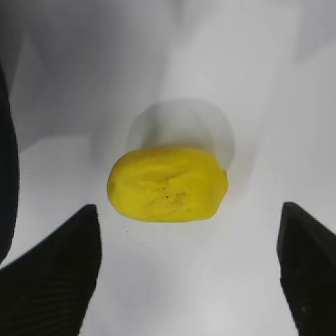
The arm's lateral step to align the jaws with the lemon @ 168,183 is 0.009 m to the left.
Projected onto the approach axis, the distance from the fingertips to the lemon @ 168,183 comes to 0.060 m.
